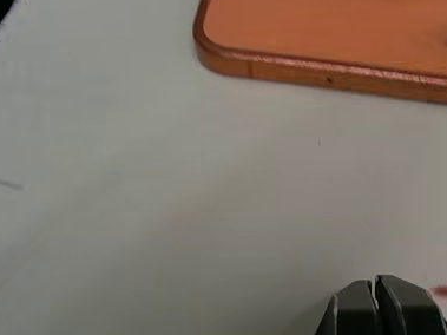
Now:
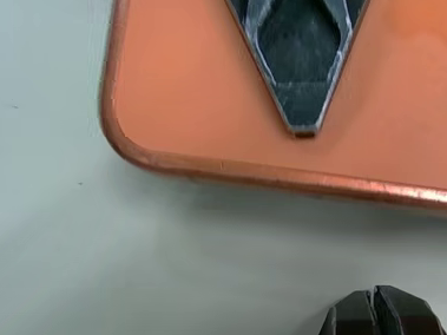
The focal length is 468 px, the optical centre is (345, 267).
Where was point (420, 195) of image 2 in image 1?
moved
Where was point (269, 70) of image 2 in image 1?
moved
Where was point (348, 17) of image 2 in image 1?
moved
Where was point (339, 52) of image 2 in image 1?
moved
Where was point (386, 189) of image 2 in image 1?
moved
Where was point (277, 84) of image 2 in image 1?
moved
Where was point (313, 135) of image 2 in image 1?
moved
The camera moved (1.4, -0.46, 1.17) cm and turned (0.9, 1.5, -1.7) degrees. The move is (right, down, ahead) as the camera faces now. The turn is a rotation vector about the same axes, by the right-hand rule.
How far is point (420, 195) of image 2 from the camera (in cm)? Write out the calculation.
Match in image 1: it moved, so can't triangulate
Estimated depth ≈ 8.3 cm
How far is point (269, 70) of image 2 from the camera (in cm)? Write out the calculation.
Match in image 1: it moved, so can't triangulate
Estimated depth ≈ 8.3 cm
